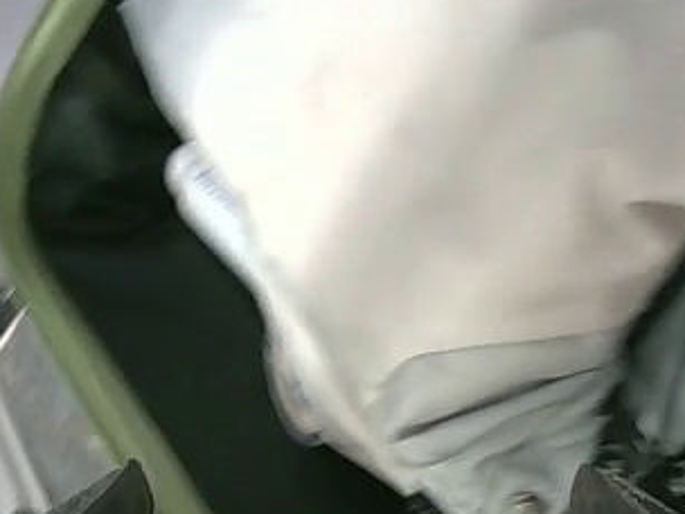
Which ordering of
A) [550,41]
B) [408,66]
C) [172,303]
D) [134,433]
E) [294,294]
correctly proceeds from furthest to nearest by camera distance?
[172,303] → [134,433] → [294,294] → [408,66] → [550,41]

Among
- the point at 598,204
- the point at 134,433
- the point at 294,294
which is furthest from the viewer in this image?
the point at 134,433

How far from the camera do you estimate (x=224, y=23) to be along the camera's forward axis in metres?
0.355

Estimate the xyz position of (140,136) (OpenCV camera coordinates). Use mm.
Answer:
(-104, -61, 469)

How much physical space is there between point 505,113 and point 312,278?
0.279ft

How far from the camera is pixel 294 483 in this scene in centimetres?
34.3

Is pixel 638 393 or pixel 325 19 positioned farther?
pixel 325 19

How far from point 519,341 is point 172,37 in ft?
0.737

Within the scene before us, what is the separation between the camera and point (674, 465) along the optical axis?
9.69 inches

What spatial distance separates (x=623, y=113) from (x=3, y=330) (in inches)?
20.83

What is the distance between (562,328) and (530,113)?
55 millimetres

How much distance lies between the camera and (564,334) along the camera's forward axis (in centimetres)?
22.4

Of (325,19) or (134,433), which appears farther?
(134,433)

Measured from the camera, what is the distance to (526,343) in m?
0.227

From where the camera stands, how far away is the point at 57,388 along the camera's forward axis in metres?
0.554

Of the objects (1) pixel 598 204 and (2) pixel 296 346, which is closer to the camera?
(1) pixel 598 204

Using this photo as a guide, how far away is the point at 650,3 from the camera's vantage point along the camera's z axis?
0.220 m

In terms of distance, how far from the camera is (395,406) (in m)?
0.251

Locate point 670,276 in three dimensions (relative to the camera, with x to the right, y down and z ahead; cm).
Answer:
(8.4, 0.5, 22.2)

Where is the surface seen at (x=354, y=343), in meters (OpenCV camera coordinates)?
(0.004, 0.027, 0.272)

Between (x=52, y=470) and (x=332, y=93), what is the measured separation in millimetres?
349

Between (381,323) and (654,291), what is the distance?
0.079 meters

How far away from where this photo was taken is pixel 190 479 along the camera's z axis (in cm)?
33.0
